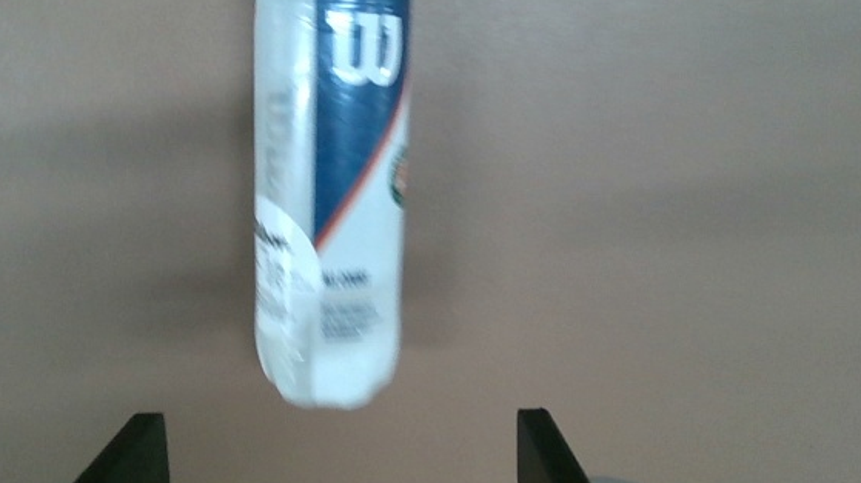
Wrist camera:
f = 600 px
Operator: which direction should the robot hand go, and how much, to face the can at x=333, y=219 straight on
[cm] Format: JSON Count right and down as positive.
Robot: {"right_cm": -1.0, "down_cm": -4.1}
Operator: i need the depth for the can at x=333, y=219
[cm] Format: JSON
Robot: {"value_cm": 26.4}
